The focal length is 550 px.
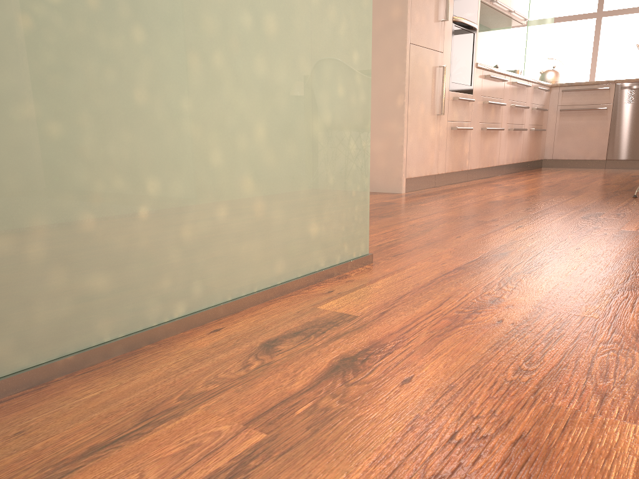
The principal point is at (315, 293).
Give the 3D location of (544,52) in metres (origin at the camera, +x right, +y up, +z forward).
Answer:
(3.42, 3.60, 8.22)

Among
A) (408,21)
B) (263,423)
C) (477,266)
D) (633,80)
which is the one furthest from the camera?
(633,80)

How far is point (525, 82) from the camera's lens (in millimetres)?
5286

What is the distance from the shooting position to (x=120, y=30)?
854 mm

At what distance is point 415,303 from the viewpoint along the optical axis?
1204mm

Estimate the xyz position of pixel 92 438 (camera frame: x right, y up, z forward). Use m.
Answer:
(-0.27, -0.18, 0.67)

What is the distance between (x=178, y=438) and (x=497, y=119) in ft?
15.8

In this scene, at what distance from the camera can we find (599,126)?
5872 mm

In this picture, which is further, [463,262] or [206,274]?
[463,262]

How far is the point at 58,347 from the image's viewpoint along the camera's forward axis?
2.78 feet

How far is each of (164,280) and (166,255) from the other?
0.05 m

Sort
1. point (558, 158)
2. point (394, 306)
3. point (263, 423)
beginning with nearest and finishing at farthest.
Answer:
point (263, 423) → point (394, 306) → point (558, 158)

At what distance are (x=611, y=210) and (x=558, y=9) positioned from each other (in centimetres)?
960

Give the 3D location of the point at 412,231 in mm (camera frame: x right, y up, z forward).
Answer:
(372, 236, 2119)

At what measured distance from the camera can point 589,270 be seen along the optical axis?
1473mm

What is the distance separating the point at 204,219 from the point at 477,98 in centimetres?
388

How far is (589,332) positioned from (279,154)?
2.36 ft

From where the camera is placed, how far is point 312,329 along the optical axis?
1.05 m

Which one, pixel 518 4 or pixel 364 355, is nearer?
pixel 364 355

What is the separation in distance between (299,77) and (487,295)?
65 centimetres

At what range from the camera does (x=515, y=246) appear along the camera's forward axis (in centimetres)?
182

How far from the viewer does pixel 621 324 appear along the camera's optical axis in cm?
106

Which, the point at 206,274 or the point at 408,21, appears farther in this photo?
the point at 408,21
